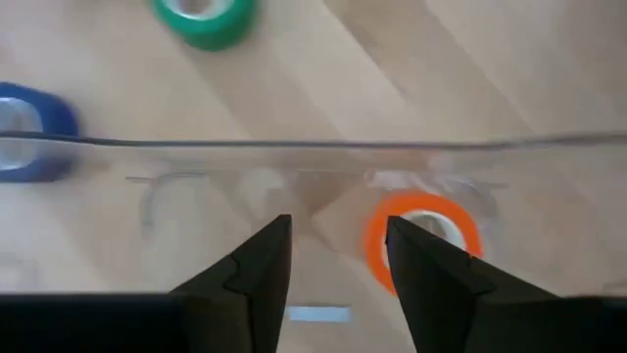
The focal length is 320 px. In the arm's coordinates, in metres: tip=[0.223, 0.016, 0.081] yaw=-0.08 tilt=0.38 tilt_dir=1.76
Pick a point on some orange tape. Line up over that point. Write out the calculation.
Orange tape: at (443, 207)
Going straight down, the gripper lands at: (344, 205)
Error right in the picture ≈ 0.055 m
Error up in the picture ≈ 0.001 m
Picture right, in the arm's axes = (cos(yaw), sin(yaw)) = (cos(-0.08), sin(-0.08)) = (0.997, -0.080)
Picture up, in the arm's axes = (-sin(yaw), cos(yaw)) = (0.080, 0.997)
Move = error right × picture right + error up × picture up = 0.055 × (0.997, -0.080) + 0.001 × (0.080, 0.997) = (0.055, -0.003) m
Goal = tip + move = (0.223, 0.016) + (0.055, -0.003) = (0.278, 0.013) m
Distance to move = √(0.055² + (-0.003)²) = 0.055 m
Lined up before the move (within 0.02 m)? 0.055 ≥ 0.02, so no
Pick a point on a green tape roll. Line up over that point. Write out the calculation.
Green tape roll: at (212, 28)
Going straight down, the gripper lands at: (344, 205)
Error right in the picture ≈ -0.080 m
Error up in the picture ≈ 0.108 m
Picture right, in the arm's axes = (cos(yaw), sin(yaw)) = (cos(-0.08), sin(-0.08)) = (0.997, -0.080)
Picture up, in the arm's axes = (-sin(yaw), cos(yaw)) = (0.080, 0.997)
Move = error right × picture right + error up × picture up = -0.080 × (0.997, -0.080) + 0.108 × (0.080, 0.997) = (-0.071, 0.114) m
Goal = tip + move = (0.223, 0.016) + (-0.071, 0.114) = (0.152, 0.130) m
Distance to move = √((-0.071)² + 0.114²) = 0.134 m
Lined up before the move (within 0.02 m)? 0.134 ≥ 0.02, so no
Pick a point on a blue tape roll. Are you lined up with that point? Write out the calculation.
Blue tape roll: at (46, 168)
Going straight down, the gripper lands at: (344, 205)
Error right in the picture ≈ -0.193 m
Error up in the picture ≈ 0.024 m
Picture right, in the arm's axes = (cos(yaw), sin(yaw)) = (cos(-0.08), sin(-0.08)) = (0.997, -0.080)
Picture up, in the arm's axes = (-sin(yaw), cos(yaw)) = (0.080, 0.997)
Move = error right × picture right + error up × picture up = -0.193 × (0.997, -0.080) + 0.024 × (0.080, 0.997) = (-0.191, 0.039) m
Goal = tip + move = (0.223, 0.016) + (-0.191, 0.039) = (0.032, 0.055) m
Distance to move = √((-0.191)² + 0.039²) = 0.195 m
Lined up (within 0.02 m)? 0.195 ≥ 0.02, so no
